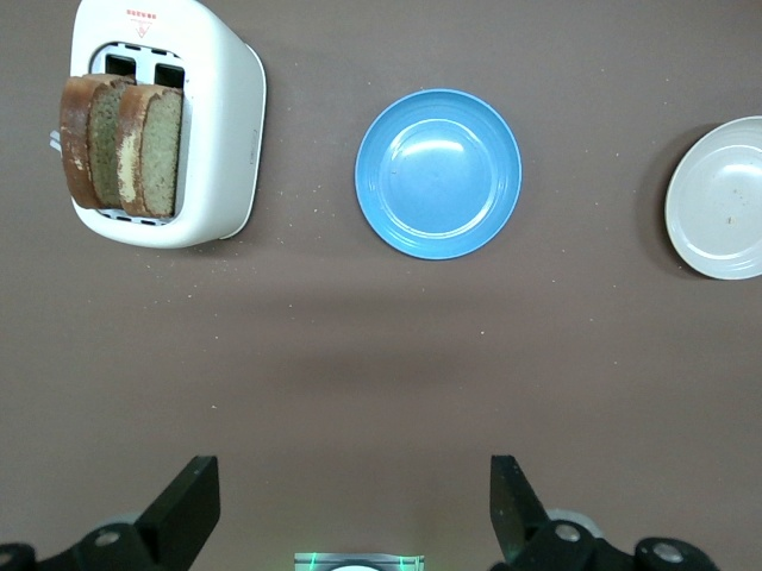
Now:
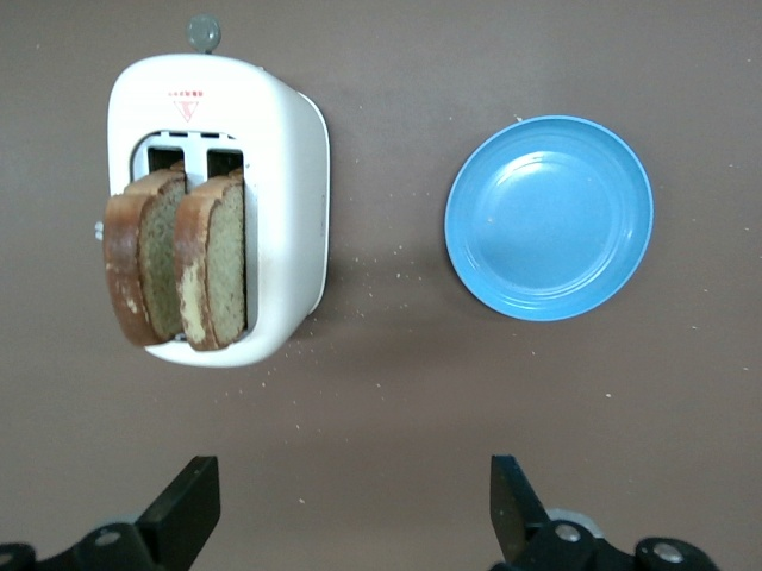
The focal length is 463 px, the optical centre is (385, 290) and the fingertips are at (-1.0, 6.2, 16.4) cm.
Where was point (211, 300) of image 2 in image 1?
[143, 168]
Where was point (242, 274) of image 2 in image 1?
[174, 168]
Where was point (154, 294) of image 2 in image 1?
[97, 162]
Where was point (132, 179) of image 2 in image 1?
[90, 73]
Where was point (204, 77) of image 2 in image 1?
[158, 5]
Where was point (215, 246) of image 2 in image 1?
[151, 130]
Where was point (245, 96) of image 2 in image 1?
[190, 24]
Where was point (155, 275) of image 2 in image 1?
[100, 147]
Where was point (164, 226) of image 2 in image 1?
[112, 113]
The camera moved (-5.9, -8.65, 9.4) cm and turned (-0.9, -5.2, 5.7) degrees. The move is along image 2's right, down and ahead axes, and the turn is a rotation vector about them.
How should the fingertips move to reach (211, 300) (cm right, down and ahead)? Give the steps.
Match in image 1: (143, 168)
Lens distortion: small
Without the rotation = (143, 168) rotated by (0.9, 5.2, -5.7) degrees = (183, 187)
Parallax in y = 187 − 300 = -113 px
Pixels from centre = 187 − 290 = -103 px
Depth = (focal length × move down − pixels from centre × move ahead) / parallax = (463 × (-8.65) − (-103) × 9.4) / (-113) = (-4004.95 − (-968.2)) / (-113) = -3036.75 / (-113) = 26.9 cm
Right of the camera = (x − centre x) × depth / focal length = (211 − 385) × 26.9 / 463 = -10.1 cm
Down from the camera = (y − centre y) × depth / focal length = (300 − 290) × 26.9 / 463 = 0.6 cm
From the fingertips = (right, down, depth) − fingertips = (-10.1, 0.6, 26.9) − (-1.0, 6.2, 16.4) = (-9.1, -5.6, 10.5) cm
Between the fingers? no
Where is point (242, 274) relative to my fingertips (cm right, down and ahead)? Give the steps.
Match in image 1: (174, 168)
Lens distortion: small
Without the rotation = (174, 168) rotated by (0.9, 5.2, -5.7) degrees = (211, 184)
Parallax in y = 184 − 274 = -90 px
Pixels from centre = 184 − 290 = -106 px
Depth = (focal length × move down − pixels from centre × move ahead) / parallax = (463 × (-8.65) − (-106) × 9.4) / (-90) = (-4004.95 − (-996.4)) / (-90) = -3008.55 / (-90) = 33.4 cm
Right of the camera = (x − centre x) × depth / focal length = (242 − 385) × 33.4 / 463 = -10.3 cm
Down from the camera = (y − centre y) × depth / focal length = (274 − 290) × 33.4 / 463 = -1.2 cm
From the fingertips = (right, down, depth) − fingertips = (-10.3, -1.2, 33.4) − (-1.0, 6.2, 16.4) = (-9.3, -7.4, 17.0) cm
Between the fingers? no
